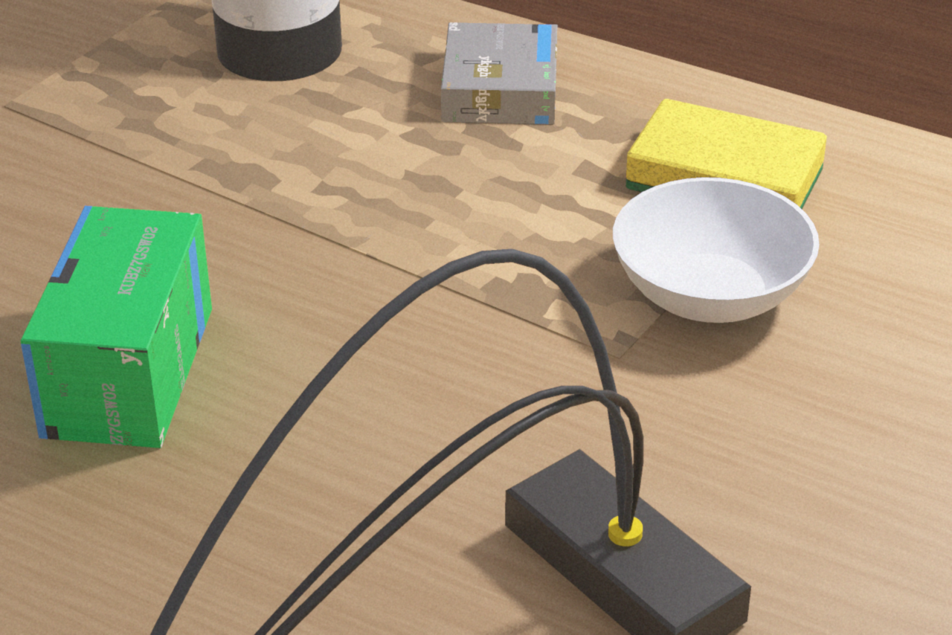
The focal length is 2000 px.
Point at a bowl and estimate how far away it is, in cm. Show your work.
Location: (715, 247)
Endpoints: (616, 250), (817, 250)
Apparent size = 817 - 616 = 201 px
True size ≈ 11.6 cm
Distance from the camera = focal length * true size / apparent size = 2000 * 11.6 / 201 = 115.4 cm
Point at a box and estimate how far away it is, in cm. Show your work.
Location: (499, 73)
Endpoints: (443, 72), (556, 74)
Apparent size = sqrt((556 - 443)^2 + (74 - 72)^2) = 113 px
True size ≈ 7.5 cm
Distance from the camera = focal length * true size / apparent size = 2000 * 7.5 / 113 = 132.7 cm
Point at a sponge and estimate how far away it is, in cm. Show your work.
Location: (724, 151)
Endpoints: (633, 143), (822, 166)
Apparent size = sqrt((822 - 633)^2 + (166 - 143)^2) = 190 px
True size ≈ 12.0 cm
Distance from the camera = focal length * true size / apparent size = 2000 * 12.0 / 190 = 126.3 cm
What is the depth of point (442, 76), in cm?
132.6
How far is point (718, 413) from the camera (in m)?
1.105
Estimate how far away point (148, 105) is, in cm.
135.0
